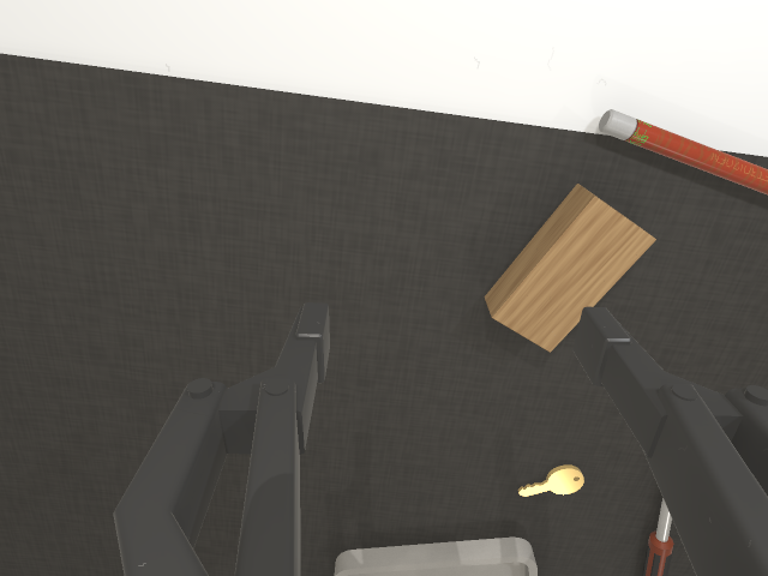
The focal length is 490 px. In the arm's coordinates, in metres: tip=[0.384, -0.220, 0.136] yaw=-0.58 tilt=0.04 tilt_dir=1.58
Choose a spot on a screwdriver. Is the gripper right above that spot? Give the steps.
Screwdriver: at (659, 546)
Where the gripper would land: (425, 196)
Gap right in the picture ≈ 0.176 m
Gap up in the picture ≈ -0.240 m
Picture right, in the arm's axes = (cos(yaw), sin(yaw)) = (cos(-0.58), sin(-0.58)) = (0.836, -0.548)
Picture up, in the arm's axes = (-sin(yaw), cos(yaw)) = (0.548, 0.836)
Move = gap right × picture right + gap up × picture up = 0.176 × (0.836, -0.548) + (-0.240) × (0.548, 0.836) = (0.016, -0.297) m
Target = tip + move = (0.384, -0.220) + (0.016, -0.297) = (0.400, -0.517) m
Length of the move = √(0.016² + (-0.297)²) = 0.297 m
Lined up (within 0.02 m)? 0.297 ≥ 0.02, so no
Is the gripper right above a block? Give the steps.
Block: at (567, 268)
Where the gripper would land: (425, 196)
Gap right in the picture ≈ 0.069 m
Gap up in the picture ≈ -0.027 m
Picture right, in the arm's axes = (cos(yaw), sin(yaw)) = (cos(-0.58), sin(-0.58)) = (0.836, -0.548)
Picture up, in the arm's axes = (-sin(yaw), cos(yaw)) = (0.548, 0.836)
Move = gap right × picture right + gap up × picture up = 0.069 × (0.836, -0.548) + (-0.027) × (0.548, 0.836) = (0.043, -0.060) m
Target = tip + move = (0.384, -0.220) + (0.043, -0.060) = (0.427, -0.280) m
Length of the move = √(0.043² + (-0.060)²) = 0.074 m
Lined up (within 0.02 m)? 0.074 ≥ 0.02, so no
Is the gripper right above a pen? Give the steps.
Pen: at (684, 150)
Where the gripper would land: (425, 196)
Gap right in the picture ≈ 0.118 m
Gap up in the picture ≈ 0.028 m
Picture right, in the arm's axes = (cos(yaw), sin(yaw)) = (cos(-0.58), sin(-0.58)) = (0.836, -0.548)
Picture up, in the arm's axes = (-sin(yaw), cos(yaw)) = (0.548, 0.836)
Move = gap right × picture right + gap up × picture up = 0.118 × (0.836, -0.548) + 0.028 × (0.548, 0.836) = (0.114, -0.041) m
Target = tip + move = (0.384, -0.220) + (0.114, -0.041) = (0.498, -0.261) m
Length of the move = √(0.114² + (-0.041)²) = 0.121 m
Lined up (within 0.02 m)? 0.121 ≥ 0.02, so no
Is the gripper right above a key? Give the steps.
Key: at (557, 481)
Where the gripper would land: (425, 196)
Gap right in the picture ≈ 0.100 m
Gap up in the picture ≈ -0.191 m
Picture right, in the arm's axes = (cos(yaw), sin(yaw)) = (cos(-0.58), sin(-0.58)) = (0.836, -0.548)
Picture up, in the arm's axes = (-sin(yaw), cos(yaw)) = (0.548, 0.836)
Move = gap right × picture right + gap up × picture up = 0.100 × (0.836, -0.548) + (-0.191) × (0.548, 0.836) = (-0.021, -0.214) m
Target = tip + move = (0.384, -0.220) + (-0.021, -0.214) = (0.363, -0.434) m
Length of the move = √((-0.021)² + (-0.214)²) = 0.215 m
Lined up (within 0.02 m)? 0.215 ≥ 0.02, so no
